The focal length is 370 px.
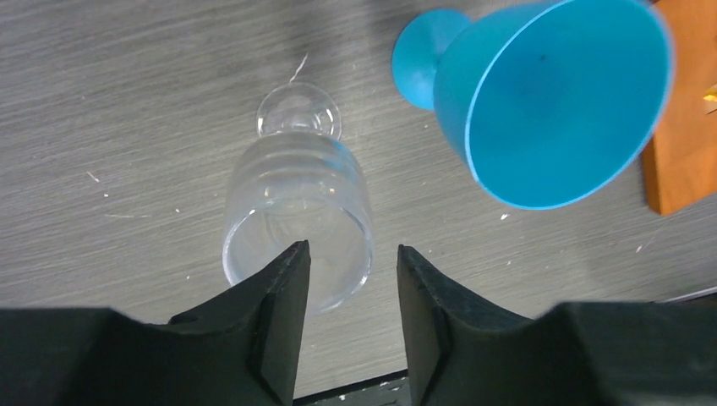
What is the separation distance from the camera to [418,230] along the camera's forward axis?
0.359 m

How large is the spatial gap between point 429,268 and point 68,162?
30.7 cm

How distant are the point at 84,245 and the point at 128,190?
0.071 m

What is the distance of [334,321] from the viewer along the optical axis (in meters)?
0.401

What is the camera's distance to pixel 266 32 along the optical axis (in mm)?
259

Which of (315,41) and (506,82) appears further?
(315,41)

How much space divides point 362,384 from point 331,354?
0.074m

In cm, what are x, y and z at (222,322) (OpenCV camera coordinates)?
(-2.5, 2.2, 6.7)

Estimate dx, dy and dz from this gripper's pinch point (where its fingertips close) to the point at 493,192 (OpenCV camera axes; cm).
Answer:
(6.1, -2.3, 0.6)

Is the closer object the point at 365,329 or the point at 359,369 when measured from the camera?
the point at 365,329

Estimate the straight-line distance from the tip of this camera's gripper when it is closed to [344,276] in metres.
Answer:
0.013

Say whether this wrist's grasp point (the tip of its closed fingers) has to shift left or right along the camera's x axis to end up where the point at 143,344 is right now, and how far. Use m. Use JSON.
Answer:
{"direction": "left", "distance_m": 0.020}

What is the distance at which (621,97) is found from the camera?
0.158 metres

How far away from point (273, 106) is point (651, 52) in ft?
0.757

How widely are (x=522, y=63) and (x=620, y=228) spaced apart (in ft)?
0.955

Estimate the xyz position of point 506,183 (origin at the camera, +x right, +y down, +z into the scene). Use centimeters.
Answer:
(6.9, -1.0, 17.1)

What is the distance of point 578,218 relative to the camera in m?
0.380

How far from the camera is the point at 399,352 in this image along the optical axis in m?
0.439

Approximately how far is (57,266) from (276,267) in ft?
1.074

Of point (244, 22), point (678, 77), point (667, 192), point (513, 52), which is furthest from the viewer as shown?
point (667, 192)

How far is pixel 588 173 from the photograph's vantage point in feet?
0.538

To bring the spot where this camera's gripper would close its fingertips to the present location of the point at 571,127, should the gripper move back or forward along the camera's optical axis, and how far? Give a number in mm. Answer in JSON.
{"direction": "forward", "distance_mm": 31}

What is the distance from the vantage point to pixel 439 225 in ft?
1.179

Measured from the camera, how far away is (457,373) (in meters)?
0.061

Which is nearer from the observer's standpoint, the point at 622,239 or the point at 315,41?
the point at 315,41

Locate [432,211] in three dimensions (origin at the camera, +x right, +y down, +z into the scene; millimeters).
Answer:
(71, 7, 350)

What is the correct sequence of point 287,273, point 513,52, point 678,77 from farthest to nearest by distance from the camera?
point 678,77 > point 513,52 > point 287,273
